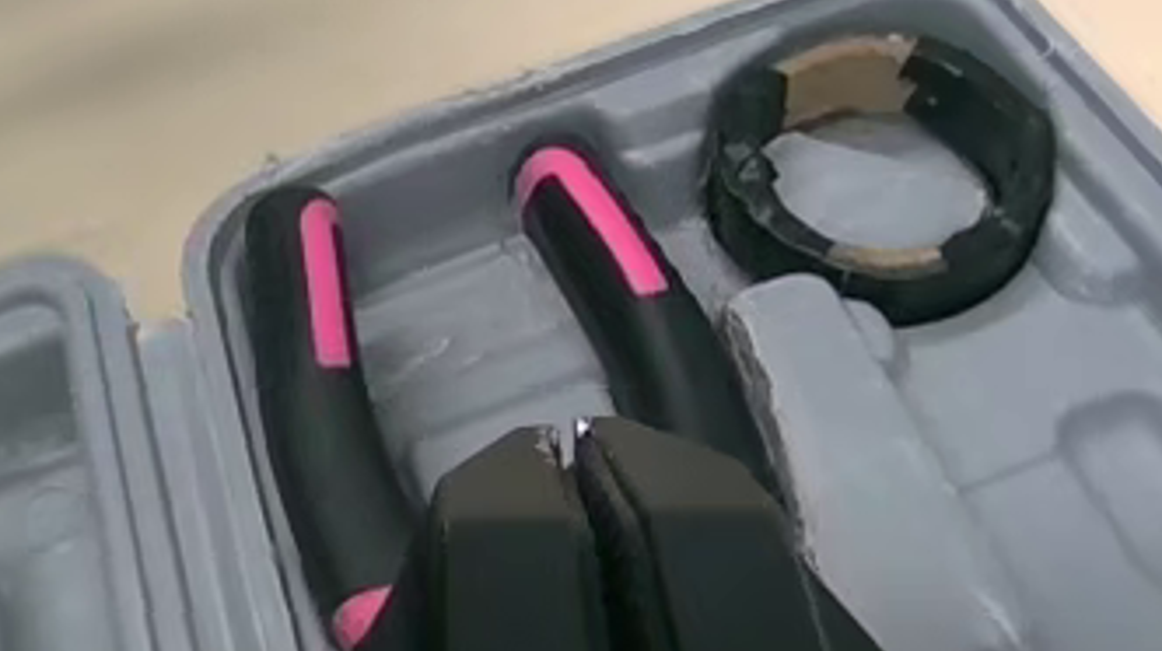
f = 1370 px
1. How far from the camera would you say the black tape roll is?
191 millimeters
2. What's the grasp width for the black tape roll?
44 millimeters
